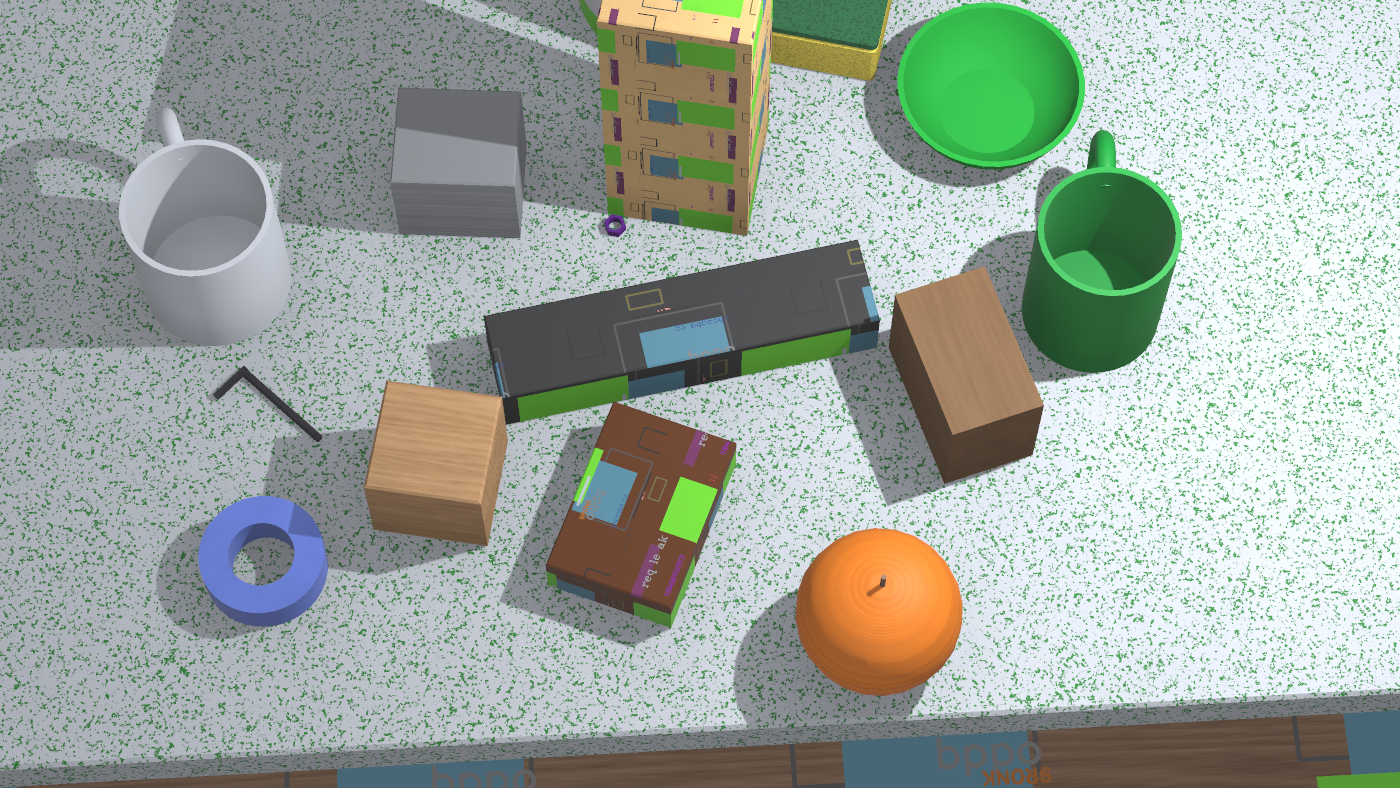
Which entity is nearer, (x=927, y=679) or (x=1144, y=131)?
(x=927, y=679)

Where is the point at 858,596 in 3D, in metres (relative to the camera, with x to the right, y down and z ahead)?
(0.073, 0.093, 1.537)

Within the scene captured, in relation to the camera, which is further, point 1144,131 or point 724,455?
point 1144,131

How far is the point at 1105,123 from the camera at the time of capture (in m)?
1.717

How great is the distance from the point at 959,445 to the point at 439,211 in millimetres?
287

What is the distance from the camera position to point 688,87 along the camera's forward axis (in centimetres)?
156.0

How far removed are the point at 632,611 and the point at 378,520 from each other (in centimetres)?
13.0

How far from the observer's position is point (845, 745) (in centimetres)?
227.2

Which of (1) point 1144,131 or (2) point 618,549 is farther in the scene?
(1) point 1144,131

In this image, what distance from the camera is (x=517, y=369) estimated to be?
1624mm

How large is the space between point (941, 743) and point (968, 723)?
0.680 metres

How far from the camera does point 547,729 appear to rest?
158.6 cm

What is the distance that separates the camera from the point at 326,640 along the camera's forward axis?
5.262 ft

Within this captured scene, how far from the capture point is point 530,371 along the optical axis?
1623 millimetres

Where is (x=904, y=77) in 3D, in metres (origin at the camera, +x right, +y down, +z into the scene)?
(0.103, -0.160, 1.692)

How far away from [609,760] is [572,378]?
27.36 inches

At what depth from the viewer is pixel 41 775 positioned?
5.218ft

